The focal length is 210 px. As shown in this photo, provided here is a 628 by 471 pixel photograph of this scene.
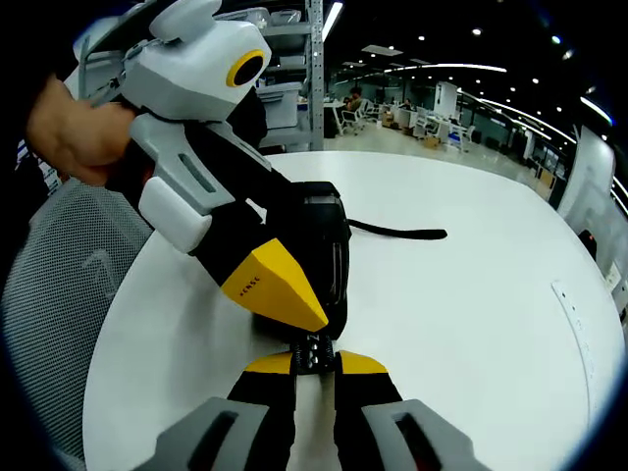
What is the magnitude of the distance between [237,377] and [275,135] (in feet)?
3.200

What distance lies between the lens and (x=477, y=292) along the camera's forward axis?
16.3cm

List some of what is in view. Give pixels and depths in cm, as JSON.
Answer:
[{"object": "blade", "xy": [314, 353], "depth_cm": 11.4}]

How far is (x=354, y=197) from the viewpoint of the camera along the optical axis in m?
0.288

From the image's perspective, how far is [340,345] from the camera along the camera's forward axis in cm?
13.6

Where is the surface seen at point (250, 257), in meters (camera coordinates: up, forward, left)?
(-0.003, 0.074, 0.025)

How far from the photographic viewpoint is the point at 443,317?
5.80 inches

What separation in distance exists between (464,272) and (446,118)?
5229 millimetres

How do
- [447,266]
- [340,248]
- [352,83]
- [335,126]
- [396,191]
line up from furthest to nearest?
[352,83], [335,126], [396,191], [447,266], [340,248]

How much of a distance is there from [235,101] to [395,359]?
20.2cm

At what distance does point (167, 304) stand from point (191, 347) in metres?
0.057

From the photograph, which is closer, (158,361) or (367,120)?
(158,361)

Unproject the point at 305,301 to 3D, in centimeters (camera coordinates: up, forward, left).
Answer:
(-2.2, 8.5, 0.5)

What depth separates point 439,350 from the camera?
4.98 inches

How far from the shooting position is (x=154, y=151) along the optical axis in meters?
0.056

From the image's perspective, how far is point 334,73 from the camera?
393.1 centimetres

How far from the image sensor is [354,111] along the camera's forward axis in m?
3.500

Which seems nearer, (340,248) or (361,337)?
(340,248)
